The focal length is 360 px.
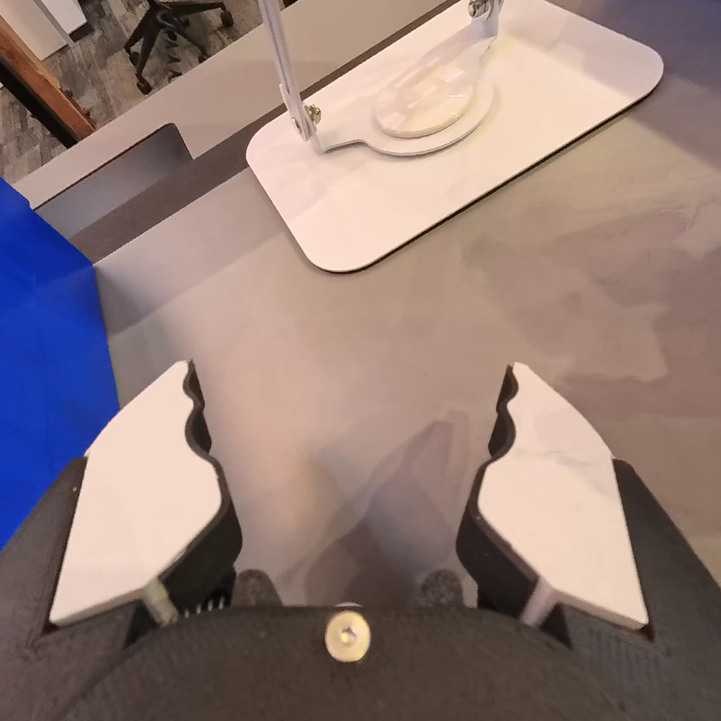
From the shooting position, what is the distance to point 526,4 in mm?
268

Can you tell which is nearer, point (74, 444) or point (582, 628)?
point (582, 628)

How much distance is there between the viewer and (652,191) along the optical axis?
0.186 meters

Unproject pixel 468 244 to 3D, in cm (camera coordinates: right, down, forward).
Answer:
(5.8, -6.1, 19.9)

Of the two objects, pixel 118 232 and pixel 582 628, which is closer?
pixel 582 628

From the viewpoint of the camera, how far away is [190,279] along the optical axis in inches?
9.52

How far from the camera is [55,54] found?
2737mm

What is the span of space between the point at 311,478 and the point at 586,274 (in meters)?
0.160

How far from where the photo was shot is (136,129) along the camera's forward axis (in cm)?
34.6

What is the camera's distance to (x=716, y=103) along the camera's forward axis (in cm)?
19.9

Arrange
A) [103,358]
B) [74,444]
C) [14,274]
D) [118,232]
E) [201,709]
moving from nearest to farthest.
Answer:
[201,709] → [74,444] → [14,274] → [103,358] → [118,232]

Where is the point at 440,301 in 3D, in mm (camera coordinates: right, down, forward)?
(41, -29, 188)

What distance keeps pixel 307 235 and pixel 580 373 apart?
0.548ft

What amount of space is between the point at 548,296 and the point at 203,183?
0.844 ft

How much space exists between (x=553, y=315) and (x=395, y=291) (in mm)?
77

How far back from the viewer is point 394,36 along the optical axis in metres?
0.302

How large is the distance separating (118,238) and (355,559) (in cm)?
29.0

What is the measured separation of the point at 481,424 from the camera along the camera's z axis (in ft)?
0.515

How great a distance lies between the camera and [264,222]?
0.248 metres

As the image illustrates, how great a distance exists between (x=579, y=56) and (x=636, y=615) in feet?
0.980

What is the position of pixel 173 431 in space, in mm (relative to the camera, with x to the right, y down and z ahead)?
(-46, 18, 87)

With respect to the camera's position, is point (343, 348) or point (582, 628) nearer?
point (582, 628)

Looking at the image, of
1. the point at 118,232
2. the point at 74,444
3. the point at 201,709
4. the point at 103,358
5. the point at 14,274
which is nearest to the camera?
the point at 201,709
